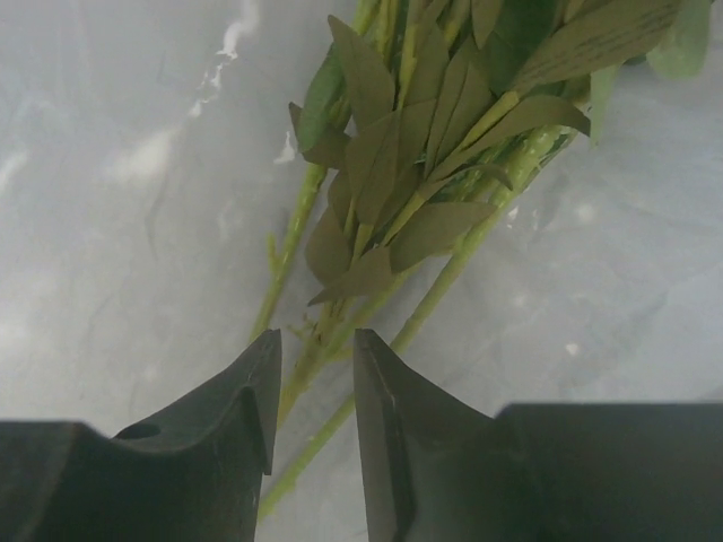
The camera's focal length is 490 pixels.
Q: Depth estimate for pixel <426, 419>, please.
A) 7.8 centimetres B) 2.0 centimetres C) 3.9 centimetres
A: A
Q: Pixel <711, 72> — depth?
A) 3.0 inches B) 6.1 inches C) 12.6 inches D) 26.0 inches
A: B
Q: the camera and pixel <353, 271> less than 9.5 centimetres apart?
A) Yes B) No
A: B
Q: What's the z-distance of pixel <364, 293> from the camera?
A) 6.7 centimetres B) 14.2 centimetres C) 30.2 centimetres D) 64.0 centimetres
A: B
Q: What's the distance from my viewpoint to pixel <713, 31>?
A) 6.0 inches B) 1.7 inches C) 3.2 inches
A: A
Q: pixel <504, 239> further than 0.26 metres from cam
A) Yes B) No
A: B
